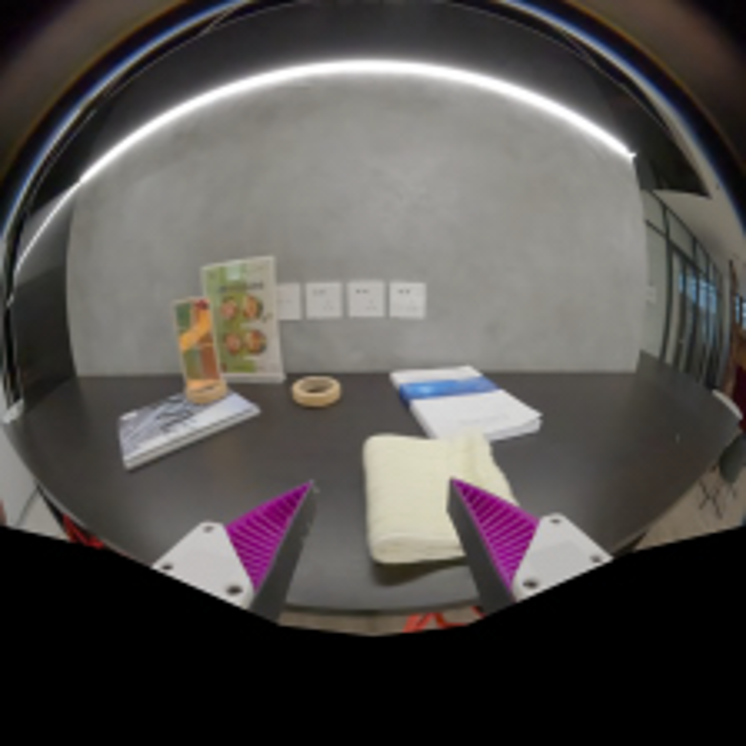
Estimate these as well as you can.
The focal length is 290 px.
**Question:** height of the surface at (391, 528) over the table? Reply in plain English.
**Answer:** Measured up from the table, the surface at (391, 528) is at 4 centimeters.

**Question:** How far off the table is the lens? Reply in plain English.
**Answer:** The camera is 27 centimeters above the table.

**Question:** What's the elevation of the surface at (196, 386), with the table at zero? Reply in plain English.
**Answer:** Measured up from the table, the surface at (196, 386) is at 5 centimeters.

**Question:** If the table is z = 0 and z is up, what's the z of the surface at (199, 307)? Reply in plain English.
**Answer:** The surface at (199, 307) is 21 centimeters above the table.

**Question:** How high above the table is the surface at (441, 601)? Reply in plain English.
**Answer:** Measured up from the table, the surface at (441, 601) is at 0 centimeters.

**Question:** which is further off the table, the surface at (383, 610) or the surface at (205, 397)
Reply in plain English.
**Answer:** The one that's higher is the surface at (205, 397).

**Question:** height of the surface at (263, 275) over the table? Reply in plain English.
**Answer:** The surface at (263, 275) is 26 centimeters above the table.

